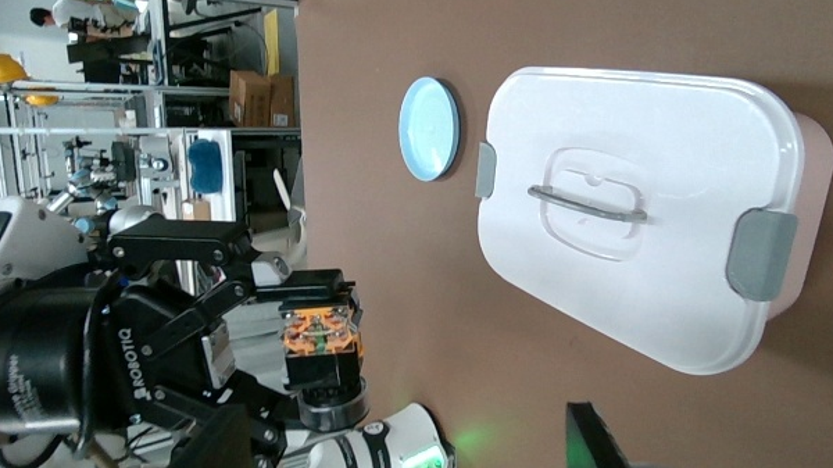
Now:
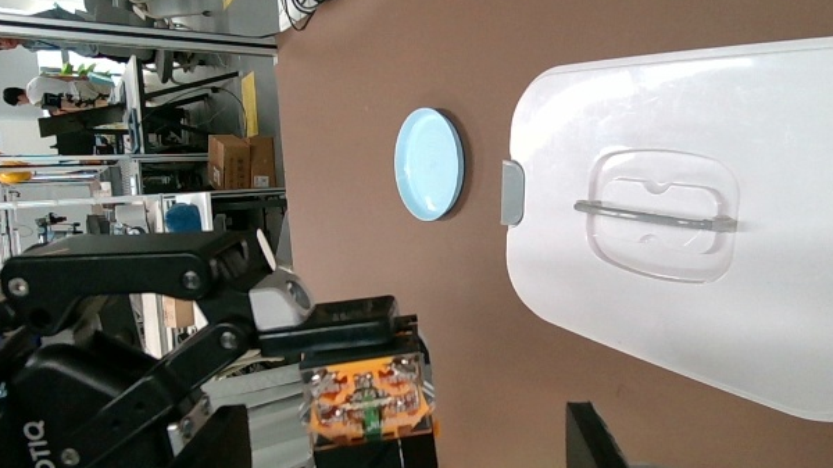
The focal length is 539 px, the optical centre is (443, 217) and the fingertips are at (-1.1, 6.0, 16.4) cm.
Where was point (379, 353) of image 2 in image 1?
[325, 304]
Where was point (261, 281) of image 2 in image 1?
[258, 257]
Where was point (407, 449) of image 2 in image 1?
[340, 360]
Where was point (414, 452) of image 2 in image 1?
[343, 362]
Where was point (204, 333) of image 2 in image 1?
[224, 286]
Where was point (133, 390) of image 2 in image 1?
[183, 316]
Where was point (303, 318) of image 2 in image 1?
[283, 280]
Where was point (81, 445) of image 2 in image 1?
[153, 344]
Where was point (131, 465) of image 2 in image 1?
[180, 357]
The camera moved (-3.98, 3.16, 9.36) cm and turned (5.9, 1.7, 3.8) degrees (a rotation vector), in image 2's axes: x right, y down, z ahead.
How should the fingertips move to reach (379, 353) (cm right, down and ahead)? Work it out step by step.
In image 1: (325, 304)
Lens distortion: small
Without the rotation = (325, 304) rotated by (-5.9, -1.7, -3.8) degrees = (313, 371)
Shift in x = 313 - 379 = -66 px
Pixels from centre = 313 - 443 = -130 px
Depth = (focal length · move right - pixels from centre · move ahead) / shift = (539 · (-3.98) - (-130) · 9.36) / (-66) = (-2145.22 - (-1216.8)) / (-66) = -928.42 / (-66) = 14.1 cm
Right of the camera = (x - centre x) · depth / focal length = (379 - 443) · 14.1 / 539 = -1.7 cm
Down from the camera = (y - centre y) · depth / focal length = (353 - 217) · 14.1 / 539 = 3.6 cm
Offset = (right, down, depth) - fingertips = (-1.7, 3.6, 14.1) - (-1.1, 6.0, 16.4) = (-0.6, -2.4, -2.3) cm
If I closed now, would that point be between the fingertips? no
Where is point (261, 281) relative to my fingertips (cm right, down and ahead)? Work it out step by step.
In image 1: (258, 257)
Lens distortion: small
Without the rotation = (258, 257) rotated by (-5.9, -1.7, -3.8) degrees = (242, 327)
Shift in y = 327 - 281 = 46 px
Pixels from centre = 327 - 217 = 110 px
Depth = (focal length · move down - pixels from centre · move ahead) / shift = (539 · 3.16 - 110 · 9.36) / 46 = (1703.24 - 1029.6) / 46 = 673.64 / 46 = 14.6 cm
Right of the camera = (x - centre x) · depth / focal length = (261 - 443) · 14.6 / 539 = -4.9 cm
Down from the camera = (y - centre y) · depth / focal length = (281 - 217) · 14.6 / 539 = 1.7 cm
Offset = (right, down, depth) - fingertips = (-4.9, 1.7, 14.6) - (-1.1, 6.0, 16.4) = (-3.8, -4.3, -1.8) cm
If I closed now, would that point be between the fingertips? no
